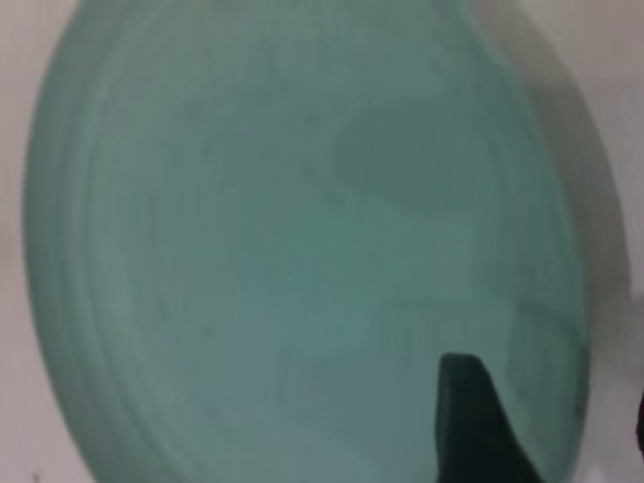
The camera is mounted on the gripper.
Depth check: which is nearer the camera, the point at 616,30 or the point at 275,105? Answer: Comparing how far the point at 616,30 and the point at 275,105 are from the camera, the nearer is the point at 616,30.
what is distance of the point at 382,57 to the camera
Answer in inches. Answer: The distance between the lens and the point at 382,57 is 6.2 inches.
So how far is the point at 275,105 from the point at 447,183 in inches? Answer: The actual distance between the point at 275,105 and the point at 447,183 is close to 2.3 inches.
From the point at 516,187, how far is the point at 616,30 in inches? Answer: In the real scene, the point at 516,187 and the point at 616,30 are separated by 1.5 inches, point to point.
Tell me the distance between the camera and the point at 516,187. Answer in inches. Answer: The point at 516,187 has a depth from the camera of 5.7 inches.
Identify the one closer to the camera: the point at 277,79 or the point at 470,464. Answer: Out of the point at 277,79 and the point at 470,464, closest to the camera is the point at 470,464.
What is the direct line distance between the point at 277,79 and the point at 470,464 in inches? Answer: The point at 470,464 lies at a distance from the point at 277,79 of about 4.9 inches.
